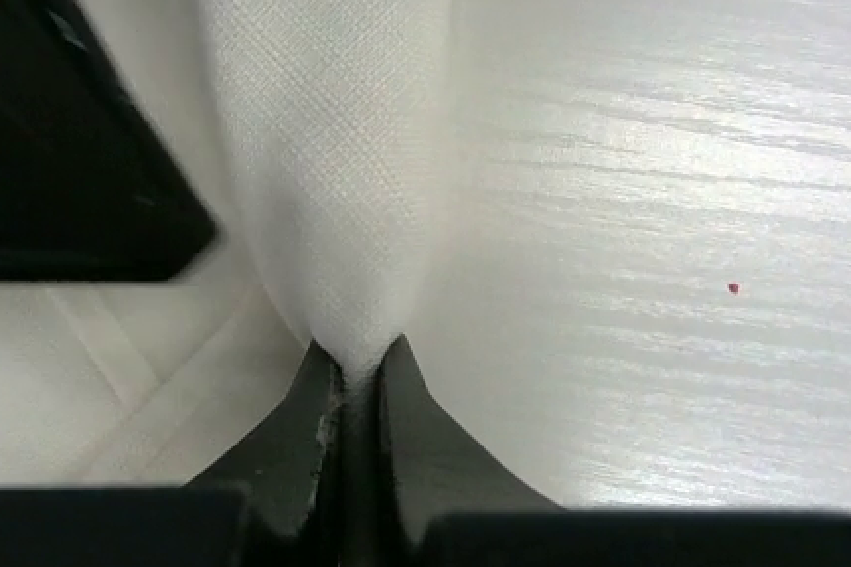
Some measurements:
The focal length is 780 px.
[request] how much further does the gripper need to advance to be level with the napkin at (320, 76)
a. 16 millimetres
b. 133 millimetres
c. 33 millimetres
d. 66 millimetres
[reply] c. 33 millimetres
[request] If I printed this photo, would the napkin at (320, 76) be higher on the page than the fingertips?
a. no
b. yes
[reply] b. yes
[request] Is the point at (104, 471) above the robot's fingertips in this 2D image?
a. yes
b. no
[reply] b. no
